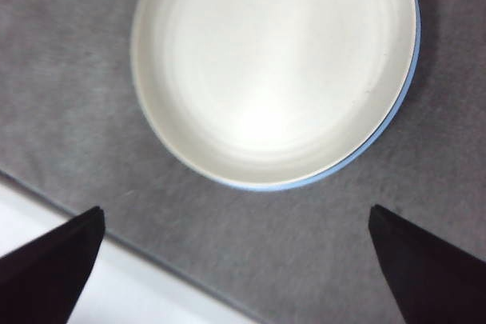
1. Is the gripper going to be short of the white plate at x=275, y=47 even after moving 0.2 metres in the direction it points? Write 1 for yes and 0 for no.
0
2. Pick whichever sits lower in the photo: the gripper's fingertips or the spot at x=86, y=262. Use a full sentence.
The spot at x=86, y=262 is lower in the photo.
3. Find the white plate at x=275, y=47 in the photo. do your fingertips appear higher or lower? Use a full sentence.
The fingertips are lower in the photo.
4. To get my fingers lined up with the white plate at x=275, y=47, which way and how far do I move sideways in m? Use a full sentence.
Seen from the wrist camera, the white plate at x=275, y=47 is offset from the fingertips by 0.03 metres to the right.
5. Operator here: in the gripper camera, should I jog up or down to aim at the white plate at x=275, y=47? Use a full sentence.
In the wrist camera frame, the gripper points at the white plate at x=275, y=47 by going up.
